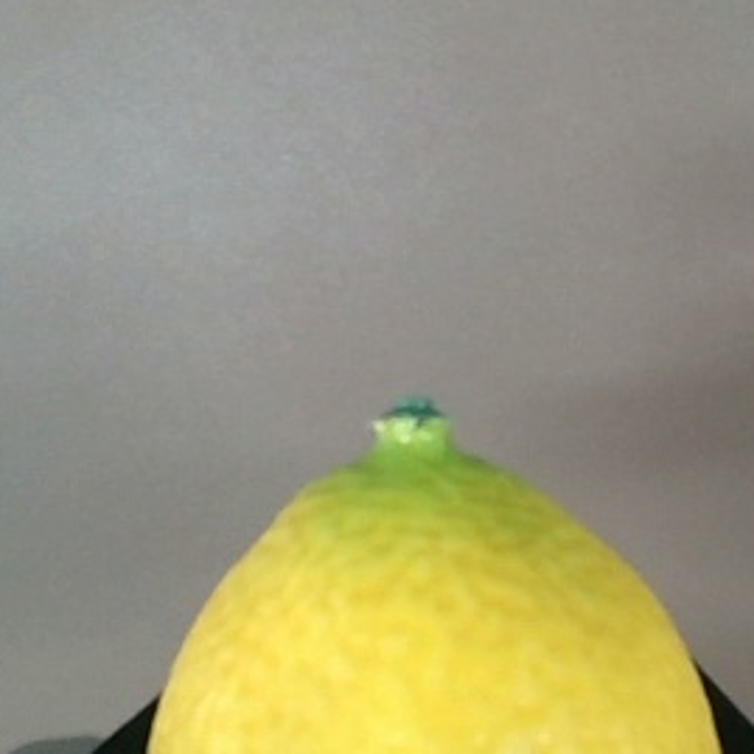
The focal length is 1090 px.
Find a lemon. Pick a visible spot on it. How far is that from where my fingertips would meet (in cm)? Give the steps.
Where the fingertips would meet: pixel (459, 705), depth ≈ 16.4 cm
Lemon: pixel (435, 738), depth ≈ 9.6 cm
Ahead = object depth − fingertip depth = 9.6 − 16.4 = -6.8 cm
Right of the fingertips ≈ 0.2 cm
Down from the fingertips ≈ -2.3 cm
Total distance = √(ahead² + right² + down²) = √((-6.8)² + 0.2² + (-2.3)²) = 7.2 cm
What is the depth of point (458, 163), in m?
0.356
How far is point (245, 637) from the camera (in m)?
0.106
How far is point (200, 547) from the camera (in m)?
0.377
